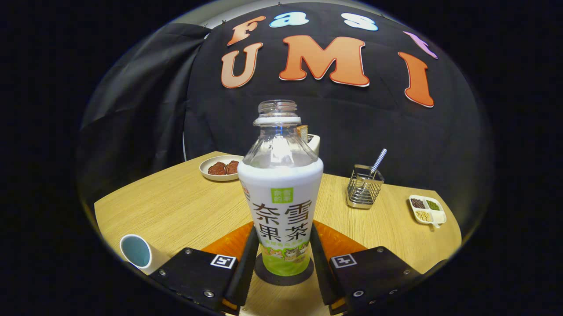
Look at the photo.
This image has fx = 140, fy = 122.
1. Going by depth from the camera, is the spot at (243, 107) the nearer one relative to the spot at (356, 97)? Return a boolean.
false
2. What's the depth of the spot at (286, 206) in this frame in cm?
around 8.4 cm
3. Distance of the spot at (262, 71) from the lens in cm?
around 47.2 cm
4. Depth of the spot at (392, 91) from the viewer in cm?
around 30.7 cm
